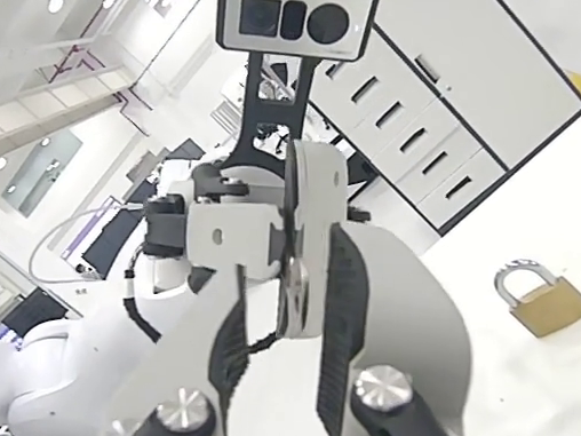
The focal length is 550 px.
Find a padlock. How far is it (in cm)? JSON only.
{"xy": [555, 303], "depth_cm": 35.9}
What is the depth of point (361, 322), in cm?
10.1
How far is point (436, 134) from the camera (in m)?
1.98
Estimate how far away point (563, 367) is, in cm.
33.8
